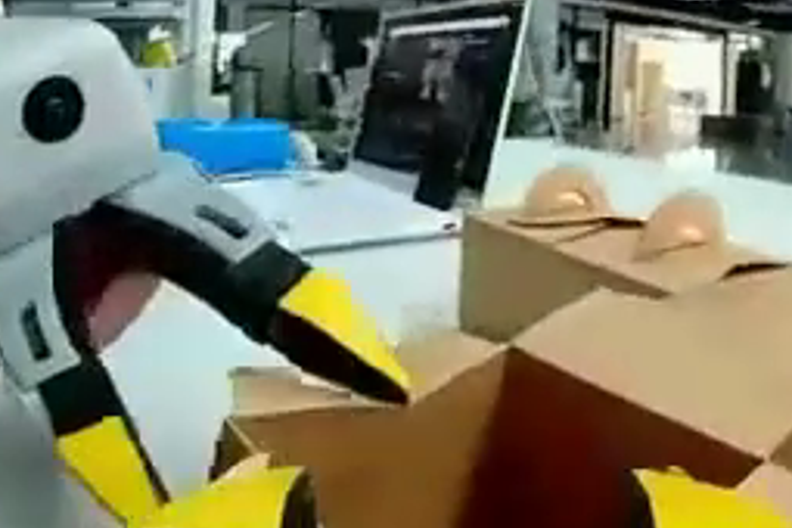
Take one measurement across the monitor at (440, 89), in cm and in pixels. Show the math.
Actual size: about 24.0 cm
Edge pixels: (416, 192), (461, 4)
Size in pixels = sqrt((461 - 416)^2 + (192 - 4)^2) = 193 px
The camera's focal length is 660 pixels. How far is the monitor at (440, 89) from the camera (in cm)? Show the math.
Distance = focal length * actual size / size in pixels = 660 * 24.0 / 193 = 82.1 cm
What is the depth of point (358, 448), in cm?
17.9
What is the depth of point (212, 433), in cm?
28.3
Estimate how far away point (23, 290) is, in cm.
17.4
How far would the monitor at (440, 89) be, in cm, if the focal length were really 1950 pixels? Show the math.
Distance = focal length * actual size / size in pixels = 1950 * 24.0 / 193 = 242.5 cm
